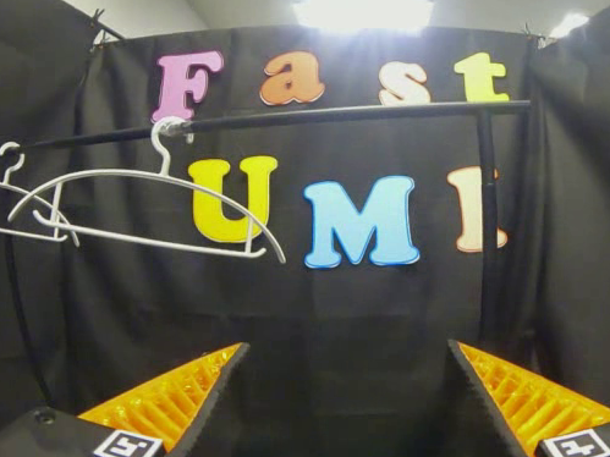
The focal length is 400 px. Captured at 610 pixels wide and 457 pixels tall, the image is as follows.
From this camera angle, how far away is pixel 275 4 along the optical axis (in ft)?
9.107

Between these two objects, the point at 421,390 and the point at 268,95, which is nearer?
the point at 421,390

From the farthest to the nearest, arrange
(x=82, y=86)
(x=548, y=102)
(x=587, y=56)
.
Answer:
1. (x=82, y=86)
2. (x=548, y=102)
3. (x=587, y=56)

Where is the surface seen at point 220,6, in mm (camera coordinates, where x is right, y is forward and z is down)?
(-798, 2819, -2125)

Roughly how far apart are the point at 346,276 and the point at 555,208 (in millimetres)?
663

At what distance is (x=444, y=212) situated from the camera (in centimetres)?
110.8

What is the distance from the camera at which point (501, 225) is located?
3.506ft

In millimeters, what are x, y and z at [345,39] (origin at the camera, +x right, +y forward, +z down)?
(136, 1289, -790)

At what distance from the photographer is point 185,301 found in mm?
1140

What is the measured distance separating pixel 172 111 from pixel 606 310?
1.509 m

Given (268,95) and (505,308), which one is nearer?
(505,308)

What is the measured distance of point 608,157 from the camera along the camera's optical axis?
0.787m

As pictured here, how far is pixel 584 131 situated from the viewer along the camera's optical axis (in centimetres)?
87.8

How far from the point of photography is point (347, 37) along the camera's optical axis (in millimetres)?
1291

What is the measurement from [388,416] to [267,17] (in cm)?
340.9

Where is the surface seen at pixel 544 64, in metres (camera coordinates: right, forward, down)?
(0.842, 1.078, -0.646)

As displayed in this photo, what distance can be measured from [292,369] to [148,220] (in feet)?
2.250

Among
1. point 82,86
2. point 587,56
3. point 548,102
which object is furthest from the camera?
point 82,86

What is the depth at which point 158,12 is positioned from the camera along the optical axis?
2.501 m

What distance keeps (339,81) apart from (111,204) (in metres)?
0.919

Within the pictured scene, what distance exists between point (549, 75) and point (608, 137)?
426 millimetres

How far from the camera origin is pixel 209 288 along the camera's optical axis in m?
1.142
